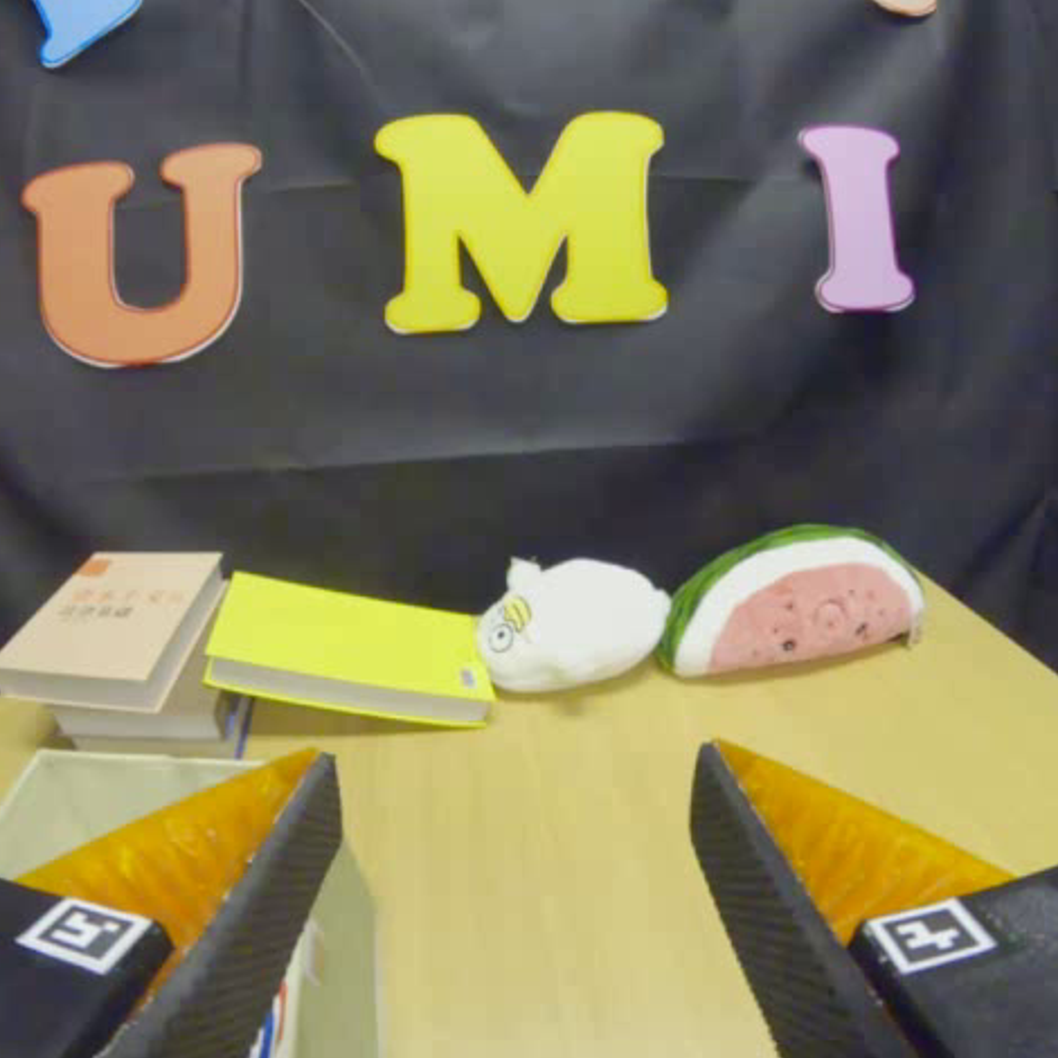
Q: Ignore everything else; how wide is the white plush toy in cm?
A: 17.8 centimetres
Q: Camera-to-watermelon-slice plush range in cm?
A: 65.1 centimetres
